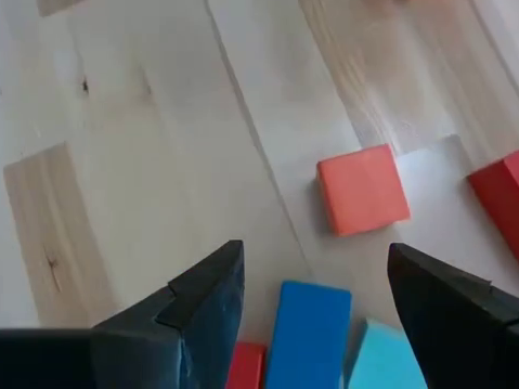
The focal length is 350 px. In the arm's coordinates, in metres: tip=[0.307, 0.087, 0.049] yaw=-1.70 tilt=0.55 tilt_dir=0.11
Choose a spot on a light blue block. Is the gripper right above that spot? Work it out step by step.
Light blue block: pixel (385, 367)
Going straight down, the gripper lands at: (326, 256)
Error right in the image ≈ 0.024 m
Error up in the image ≈ -0.043 m
Image right, in the arm's axes = (cos(yaw), sin(yaw)) = (cos(-1.70), sin(-1.70)) = (-0.129, -0.992)
Image up, in the arm's axes = (-sin(yaw), cos(yaw)) = (0.992, -0.129)
Move = error right · image right + error up · image up = 0.024 · (-0.129, -0.992) + (-0.043) · (0.992, -0.129) = (-0.046, -0.018) m
Target = tip + move = (0.307, 0.087) + (-0.046, -0.018) = (0.261, 0.069) m
Distance to move = √((-0.046)² + (-0.018)²) = 0.049 m
Lined up (within 0.02 m)? 0.049 ≥ 0.02, so no
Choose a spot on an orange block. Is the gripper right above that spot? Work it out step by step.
Orange block: pixel (365, 203)
Going straight down, the gripper lands at: (326, 256)
Error right in the image ≈ 0.017 m
Error up in the image ≈ 0.020 m
Image right, in the arm's axes = (cos(yaw), sin(yaw)) = (cos(-1.70), sin(-1.70)) = (-0.129, -0.992)
Image up, in the arm's axes = (-sin(yaw), cos(yaw)) = (0.992, -0.129)
Move = error right · image right + error up · image up = 0.017 · (-0.129, -0.992) + 0.020 · (0.992, -0.129) = (0.018, -0.019) m
Target = tip + move = (0.307, 0.087) + (0.018, -0.019) = (0.325, 0.068) m
Distance to move = √(0.018² + (-0.019)²) = 0.026 m
Lined up (within 0.02 m)? 0.026 ≥ 0.02, so no
